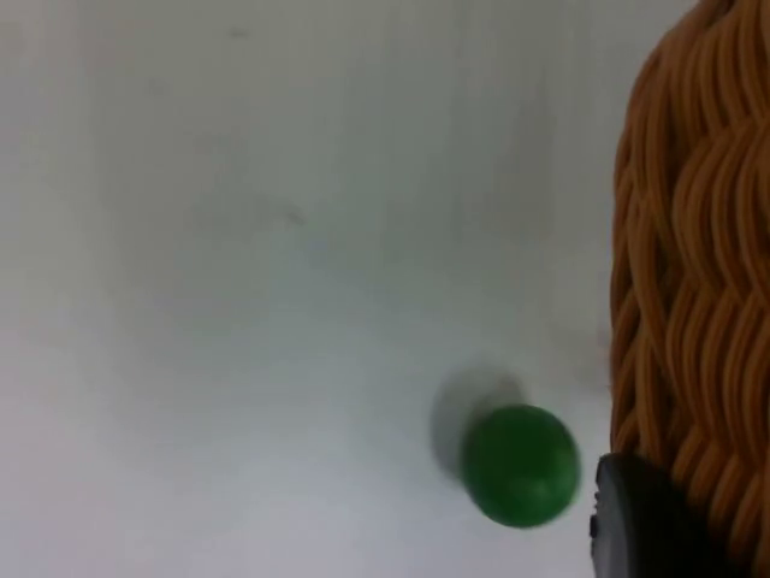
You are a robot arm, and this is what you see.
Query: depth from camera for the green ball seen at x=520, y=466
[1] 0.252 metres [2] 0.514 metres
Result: 1
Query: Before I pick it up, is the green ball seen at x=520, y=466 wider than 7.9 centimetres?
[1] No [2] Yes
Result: 1
